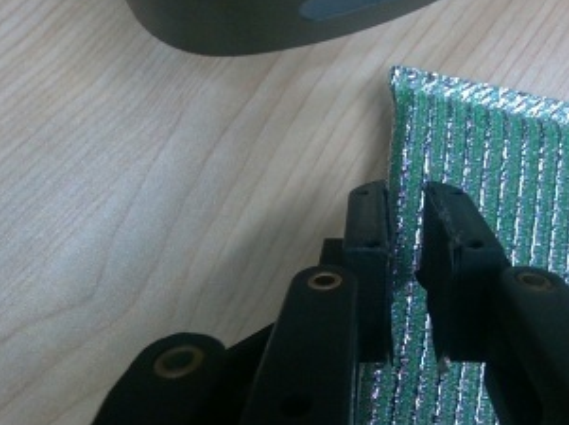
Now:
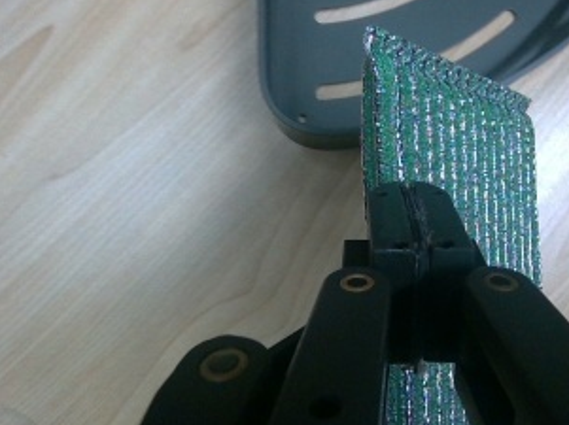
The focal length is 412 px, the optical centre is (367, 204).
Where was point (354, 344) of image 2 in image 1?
on the gripper
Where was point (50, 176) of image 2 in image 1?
out of view
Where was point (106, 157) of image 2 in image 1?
out of view
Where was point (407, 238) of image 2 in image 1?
on the gripper
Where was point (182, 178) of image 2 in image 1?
out of view
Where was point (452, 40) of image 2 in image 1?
out of view
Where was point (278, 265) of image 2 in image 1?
[139, 252]
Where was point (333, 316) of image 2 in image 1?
on the gripper
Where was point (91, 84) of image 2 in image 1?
out of view
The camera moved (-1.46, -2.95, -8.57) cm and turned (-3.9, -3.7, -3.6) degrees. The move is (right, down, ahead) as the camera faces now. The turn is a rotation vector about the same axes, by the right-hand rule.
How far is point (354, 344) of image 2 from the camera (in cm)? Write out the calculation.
In image 1: it moves with the camera, so can't triangulate
Depth ~ 5.9 cm
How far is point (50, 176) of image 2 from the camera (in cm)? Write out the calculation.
In image 1: out of view, so can't triangulate
Depth ~ 20.2 cm
